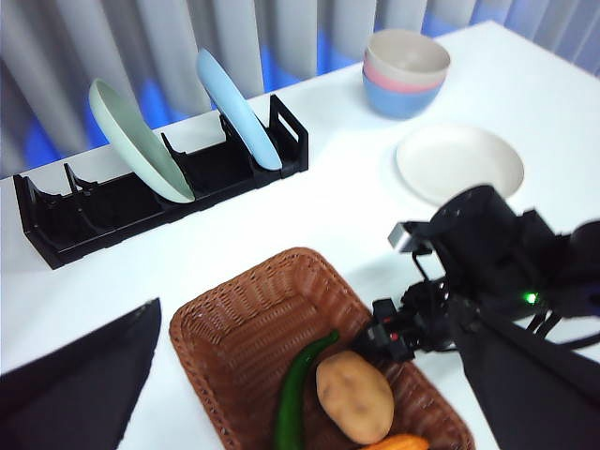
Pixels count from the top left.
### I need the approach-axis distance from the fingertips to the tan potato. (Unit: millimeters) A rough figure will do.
214

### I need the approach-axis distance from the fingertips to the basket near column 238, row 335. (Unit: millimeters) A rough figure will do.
337

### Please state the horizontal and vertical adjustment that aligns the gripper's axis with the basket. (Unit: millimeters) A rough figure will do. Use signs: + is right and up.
-85, -238

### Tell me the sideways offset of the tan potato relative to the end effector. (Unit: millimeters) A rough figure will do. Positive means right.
44

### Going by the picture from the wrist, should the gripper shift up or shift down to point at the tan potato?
down

